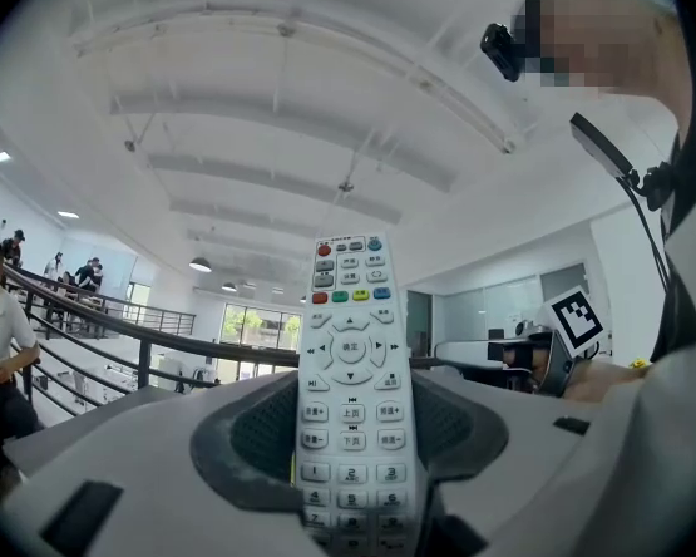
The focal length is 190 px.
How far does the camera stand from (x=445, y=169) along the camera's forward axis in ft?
9.302

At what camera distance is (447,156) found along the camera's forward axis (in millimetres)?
2541

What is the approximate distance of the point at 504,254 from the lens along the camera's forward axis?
2.235 m

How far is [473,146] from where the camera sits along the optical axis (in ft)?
7.216

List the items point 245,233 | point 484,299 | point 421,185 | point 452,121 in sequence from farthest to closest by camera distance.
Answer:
point 245,233
point 484,299
point 421,185
point 452,121

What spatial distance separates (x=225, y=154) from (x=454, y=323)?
6.970 m

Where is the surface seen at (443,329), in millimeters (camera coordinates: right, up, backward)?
(2861, -1538, -5248)

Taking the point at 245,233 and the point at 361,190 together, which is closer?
the point at 361,190

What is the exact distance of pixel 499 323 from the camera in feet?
12.329

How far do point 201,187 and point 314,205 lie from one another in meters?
2.934

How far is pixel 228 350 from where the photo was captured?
925mm

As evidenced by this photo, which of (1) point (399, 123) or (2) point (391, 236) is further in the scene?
(2) point (391, 236)

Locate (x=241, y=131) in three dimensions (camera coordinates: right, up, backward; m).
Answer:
(-1.816, 2.487, -2.500)

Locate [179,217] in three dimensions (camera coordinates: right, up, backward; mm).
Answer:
(-5190, 1868, -4634)

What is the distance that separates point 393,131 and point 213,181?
13.095ft

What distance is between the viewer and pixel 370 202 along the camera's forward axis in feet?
13.686

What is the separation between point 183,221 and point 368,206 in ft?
18.721

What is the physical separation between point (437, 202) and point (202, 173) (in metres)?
5.071

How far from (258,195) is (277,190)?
2.508 feet

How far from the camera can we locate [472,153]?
2.341 meters

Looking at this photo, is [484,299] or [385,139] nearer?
[385,139]

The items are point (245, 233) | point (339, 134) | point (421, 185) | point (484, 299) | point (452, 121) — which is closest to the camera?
point (452, 121)

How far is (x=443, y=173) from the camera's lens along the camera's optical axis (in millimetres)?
2937
